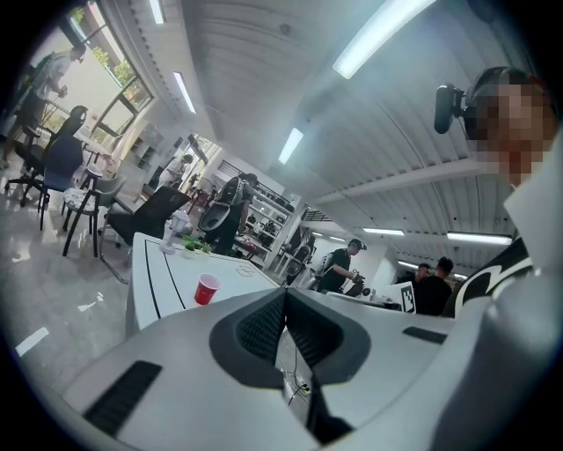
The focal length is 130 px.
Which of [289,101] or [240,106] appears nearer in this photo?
[289,101]

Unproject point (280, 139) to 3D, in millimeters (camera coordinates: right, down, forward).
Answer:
(-64, -1801, 2519)

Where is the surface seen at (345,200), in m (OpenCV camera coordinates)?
(1.665, -0.665, 3.353)

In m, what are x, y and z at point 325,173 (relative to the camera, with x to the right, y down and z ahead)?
(0.979, -1.175, 2.865)

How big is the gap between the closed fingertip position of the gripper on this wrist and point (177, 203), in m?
1.425

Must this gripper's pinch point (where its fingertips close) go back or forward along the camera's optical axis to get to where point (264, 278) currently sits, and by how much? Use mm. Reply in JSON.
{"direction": "forward", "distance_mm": 756}

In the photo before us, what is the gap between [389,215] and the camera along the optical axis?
2779 millimetres

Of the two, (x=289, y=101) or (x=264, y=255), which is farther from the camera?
(x=264, y=255)

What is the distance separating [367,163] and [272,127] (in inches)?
75.01

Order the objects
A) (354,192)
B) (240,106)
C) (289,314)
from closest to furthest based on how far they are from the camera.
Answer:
(289,314) → (240,106) → (354,192)

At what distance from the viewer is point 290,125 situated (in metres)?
2.053

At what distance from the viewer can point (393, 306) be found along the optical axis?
0.519 feet

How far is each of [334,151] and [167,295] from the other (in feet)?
8.892

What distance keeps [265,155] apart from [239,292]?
3546 mm

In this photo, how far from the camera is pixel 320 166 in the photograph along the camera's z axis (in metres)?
2.717

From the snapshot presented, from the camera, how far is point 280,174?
3.928 metres

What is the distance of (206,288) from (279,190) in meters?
4.460

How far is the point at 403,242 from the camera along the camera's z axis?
11.024 ft

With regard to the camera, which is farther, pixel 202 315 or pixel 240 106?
pixel 240 106

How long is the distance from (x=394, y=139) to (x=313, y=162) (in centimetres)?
166.1

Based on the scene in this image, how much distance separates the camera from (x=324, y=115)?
1.588 metres

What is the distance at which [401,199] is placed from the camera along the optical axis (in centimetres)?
211.0

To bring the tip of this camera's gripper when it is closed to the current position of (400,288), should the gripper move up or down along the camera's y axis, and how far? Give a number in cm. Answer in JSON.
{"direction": "down", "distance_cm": 5.3}

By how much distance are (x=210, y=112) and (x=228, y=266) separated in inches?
140.89

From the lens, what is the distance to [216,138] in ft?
11.104

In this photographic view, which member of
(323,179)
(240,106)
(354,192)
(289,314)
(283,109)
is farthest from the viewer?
(323,179)

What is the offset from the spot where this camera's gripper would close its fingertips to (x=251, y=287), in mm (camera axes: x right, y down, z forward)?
(-174, 271, 534)
